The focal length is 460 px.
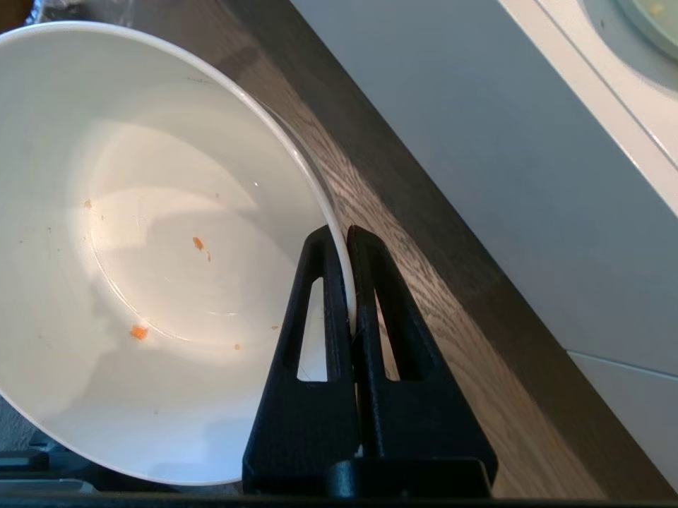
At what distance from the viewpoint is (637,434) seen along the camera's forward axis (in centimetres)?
55.4

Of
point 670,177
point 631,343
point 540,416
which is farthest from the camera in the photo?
point 540,416

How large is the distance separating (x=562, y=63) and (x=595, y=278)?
0.199 metres

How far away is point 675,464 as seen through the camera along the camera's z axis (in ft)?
1.708

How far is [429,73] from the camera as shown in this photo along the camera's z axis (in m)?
0.419

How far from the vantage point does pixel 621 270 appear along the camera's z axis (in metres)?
0.366

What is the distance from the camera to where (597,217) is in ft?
1.145

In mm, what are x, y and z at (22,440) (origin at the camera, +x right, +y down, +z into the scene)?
(-456, 269, 620)

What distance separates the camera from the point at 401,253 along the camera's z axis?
68.4 centimetres

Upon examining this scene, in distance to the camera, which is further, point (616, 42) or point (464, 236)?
point (464, 236)

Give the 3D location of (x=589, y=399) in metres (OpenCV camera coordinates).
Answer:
(0.356, 0.209, 0.674)

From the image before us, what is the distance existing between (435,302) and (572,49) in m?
0.436

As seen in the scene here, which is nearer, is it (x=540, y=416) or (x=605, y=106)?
(x=605, y=106)

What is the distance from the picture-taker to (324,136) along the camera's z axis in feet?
2.289

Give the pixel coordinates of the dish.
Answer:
[65, 211]

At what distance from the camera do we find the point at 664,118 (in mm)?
287

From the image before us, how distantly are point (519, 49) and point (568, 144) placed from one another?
2.89 inches

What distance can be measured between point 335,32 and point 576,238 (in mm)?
356
